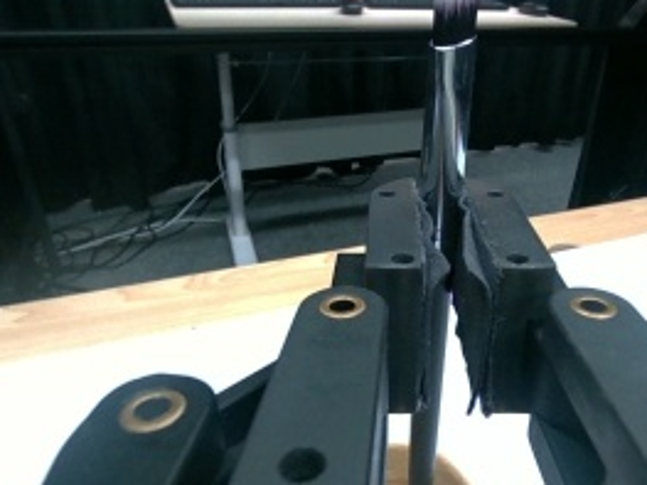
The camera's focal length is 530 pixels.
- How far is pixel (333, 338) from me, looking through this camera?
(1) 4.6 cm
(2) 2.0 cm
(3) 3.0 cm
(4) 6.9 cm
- (4)
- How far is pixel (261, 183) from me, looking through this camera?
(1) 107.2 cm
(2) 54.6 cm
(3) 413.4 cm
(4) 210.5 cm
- (4)
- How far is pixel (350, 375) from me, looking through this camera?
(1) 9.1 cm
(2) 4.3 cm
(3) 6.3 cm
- (3)
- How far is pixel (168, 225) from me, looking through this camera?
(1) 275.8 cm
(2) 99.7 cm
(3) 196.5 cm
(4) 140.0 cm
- (3)
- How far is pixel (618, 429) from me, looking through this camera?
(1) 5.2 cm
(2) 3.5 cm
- (1)
